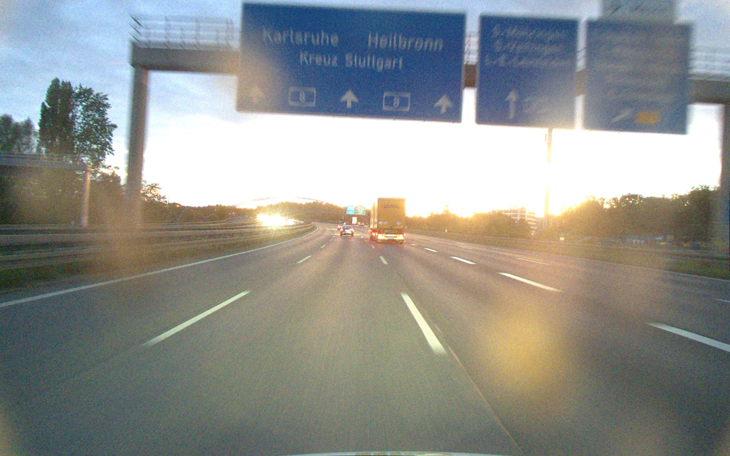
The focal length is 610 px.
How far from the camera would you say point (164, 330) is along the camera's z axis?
29.6ft

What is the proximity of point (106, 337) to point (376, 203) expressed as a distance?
49.9 m

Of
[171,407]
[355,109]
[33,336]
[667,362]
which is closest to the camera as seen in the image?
[171,407]

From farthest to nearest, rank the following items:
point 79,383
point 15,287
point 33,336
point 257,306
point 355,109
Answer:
point 355,109 → point 15,287 → point 257,306 → point 33,336 → point 79,383

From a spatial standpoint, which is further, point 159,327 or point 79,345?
point 159,327

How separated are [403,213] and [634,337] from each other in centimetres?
4570

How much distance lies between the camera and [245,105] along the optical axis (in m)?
24.4

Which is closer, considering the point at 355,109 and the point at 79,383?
the point at 79,383

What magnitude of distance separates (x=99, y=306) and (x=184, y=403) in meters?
7.22

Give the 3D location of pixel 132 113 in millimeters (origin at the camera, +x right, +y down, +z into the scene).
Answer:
(-9650, -4277, 24838)

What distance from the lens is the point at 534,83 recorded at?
2427 cm

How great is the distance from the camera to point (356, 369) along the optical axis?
6.70 metres

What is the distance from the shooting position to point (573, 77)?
24.3 meters

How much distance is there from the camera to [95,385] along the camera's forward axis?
5884 millimetres

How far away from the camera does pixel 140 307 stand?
11380 mm

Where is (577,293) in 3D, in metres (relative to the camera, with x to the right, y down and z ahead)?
(4.94, 1.58, 14.66)

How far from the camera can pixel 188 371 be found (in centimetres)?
653

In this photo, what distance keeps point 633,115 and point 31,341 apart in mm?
22533

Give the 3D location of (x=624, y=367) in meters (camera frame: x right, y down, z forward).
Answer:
(2.82, 1.52, 6.83)

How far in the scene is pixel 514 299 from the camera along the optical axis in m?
13.3

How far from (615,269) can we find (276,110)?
14489 mm

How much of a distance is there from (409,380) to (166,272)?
50.5ft

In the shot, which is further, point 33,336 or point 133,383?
point 33,336
